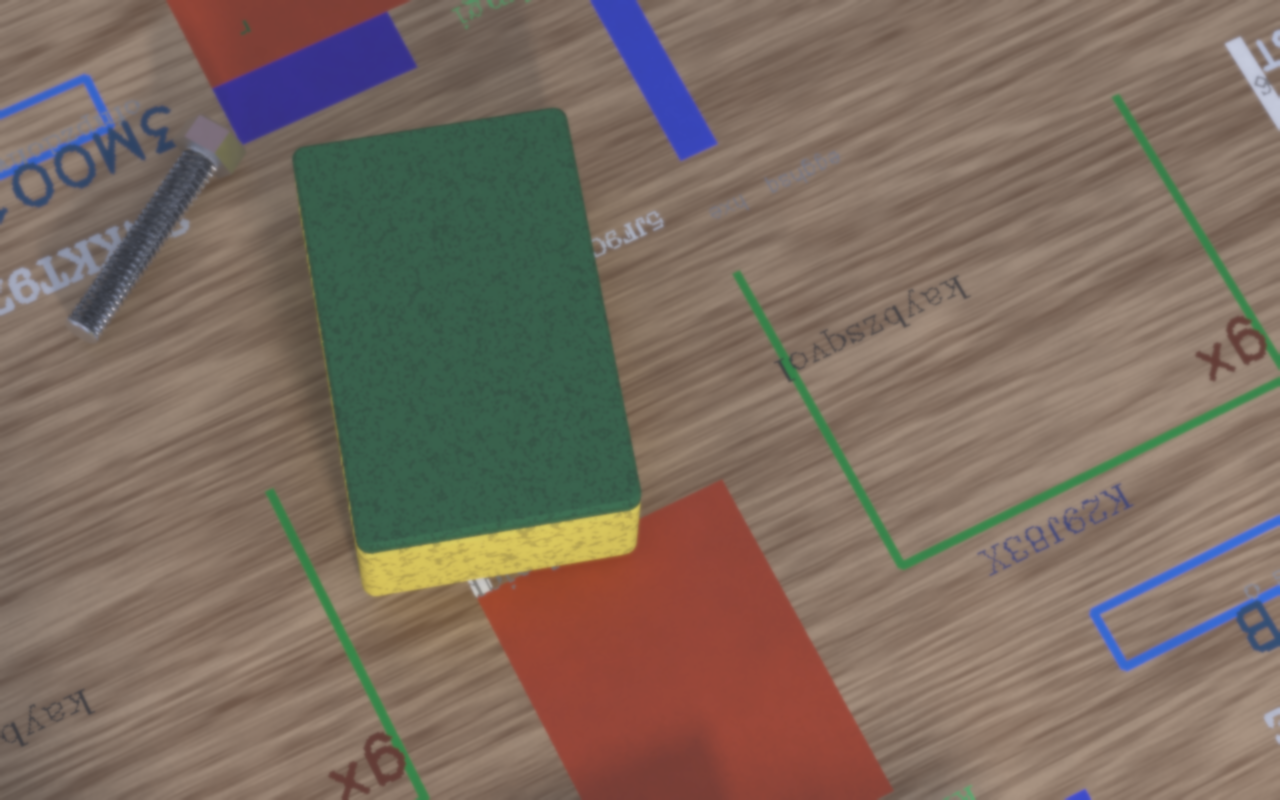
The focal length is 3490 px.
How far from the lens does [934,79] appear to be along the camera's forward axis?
0.92 m

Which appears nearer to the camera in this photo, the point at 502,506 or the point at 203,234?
the point at 502,506

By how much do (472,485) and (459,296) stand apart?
49 mm

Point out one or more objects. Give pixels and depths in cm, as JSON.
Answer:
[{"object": "sponge", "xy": [467, 351], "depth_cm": 84.2}]

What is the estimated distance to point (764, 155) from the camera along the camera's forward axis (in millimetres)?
908

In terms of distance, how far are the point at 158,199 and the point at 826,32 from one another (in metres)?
0.18

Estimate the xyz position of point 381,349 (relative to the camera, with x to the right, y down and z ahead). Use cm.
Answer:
(-6.2, -1.2, 84.2)

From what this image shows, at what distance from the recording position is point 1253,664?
0.86m

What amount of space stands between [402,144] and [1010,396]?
16.7 cm

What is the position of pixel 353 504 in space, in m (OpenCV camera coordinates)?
(-0.068, 0.025, 0.828)

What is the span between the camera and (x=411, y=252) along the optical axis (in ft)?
2.79

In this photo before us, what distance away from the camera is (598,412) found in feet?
2.75

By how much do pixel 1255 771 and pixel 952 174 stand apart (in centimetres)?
17.3

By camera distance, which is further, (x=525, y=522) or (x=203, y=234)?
(x=203, y=234)

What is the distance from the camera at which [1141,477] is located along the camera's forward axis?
34.65 inches

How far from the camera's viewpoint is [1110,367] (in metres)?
0.89

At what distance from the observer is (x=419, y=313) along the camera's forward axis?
0.85m
